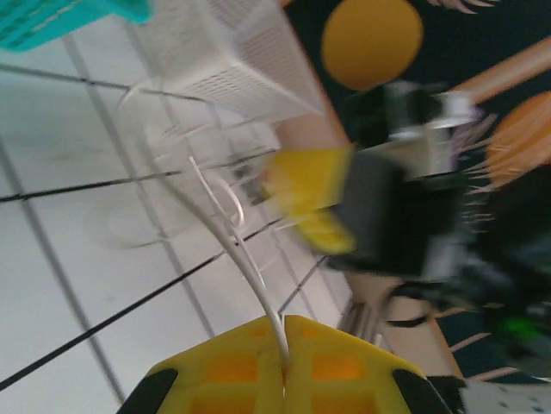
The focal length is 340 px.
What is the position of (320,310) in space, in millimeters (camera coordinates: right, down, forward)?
(72, 156, 521)

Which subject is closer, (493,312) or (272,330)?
(272,330)

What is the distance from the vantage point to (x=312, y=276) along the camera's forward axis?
54.8cm

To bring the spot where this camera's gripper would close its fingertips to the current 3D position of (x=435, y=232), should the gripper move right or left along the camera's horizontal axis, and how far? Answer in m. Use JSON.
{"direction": "right", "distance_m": 0.080}

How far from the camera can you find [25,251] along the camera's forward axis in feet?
0.692

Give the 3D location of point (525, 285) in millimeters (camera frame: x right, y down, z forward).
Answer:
(167, 51, 223)

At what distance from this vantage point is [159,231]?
31.2 centimetres

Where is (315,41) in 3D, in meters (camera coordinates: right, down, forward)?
(0.083, -0.333, 0.676)

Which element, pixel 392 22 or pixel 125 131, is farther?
pixel 392 22

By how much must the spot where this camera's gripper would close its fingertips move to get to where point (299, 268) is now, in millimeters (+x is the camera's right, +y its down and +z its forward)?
(37, 57, 426)

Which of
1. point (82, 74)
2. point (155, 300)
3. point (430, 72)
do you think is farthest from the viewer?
point (430, 72)

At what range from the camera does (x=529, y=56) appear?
1.806 feet

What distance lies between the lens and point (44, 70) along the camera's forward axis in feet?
0.905

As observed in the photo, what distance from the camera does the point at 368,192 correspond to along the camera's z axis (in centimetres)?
17.9

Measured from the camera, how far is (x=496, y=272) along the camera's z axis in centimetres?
22.2

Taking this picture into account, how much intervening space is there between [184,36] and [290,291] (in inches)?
13.29

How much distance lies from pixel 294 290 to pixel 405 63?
1.507 feet

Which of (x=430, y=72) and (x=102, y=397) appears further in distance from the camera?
(x=430, y=72)

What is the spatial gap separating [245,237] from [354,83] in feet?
1.359

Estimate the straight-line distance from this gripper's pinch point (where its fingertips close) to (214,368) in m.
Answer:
0.028

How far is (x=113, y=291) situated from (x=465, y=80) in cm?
63.6

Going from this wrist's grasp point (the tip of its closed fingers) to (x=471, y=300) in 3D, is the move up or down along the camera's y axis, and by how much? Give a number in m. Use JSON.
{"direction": "down", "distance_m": 0.028}

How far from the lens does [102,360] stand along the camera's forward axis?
22.4cm

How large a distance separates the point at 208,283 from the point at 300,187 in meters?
0.204

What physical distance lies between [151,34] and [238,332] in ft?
1.412

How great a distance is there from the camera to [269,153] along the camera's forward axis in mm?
561

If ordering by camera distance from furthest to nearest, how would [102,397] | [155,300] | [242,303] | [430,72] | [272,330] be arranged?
[430,72] > [242,303] > [155,300] > [102,397] > [272,330]
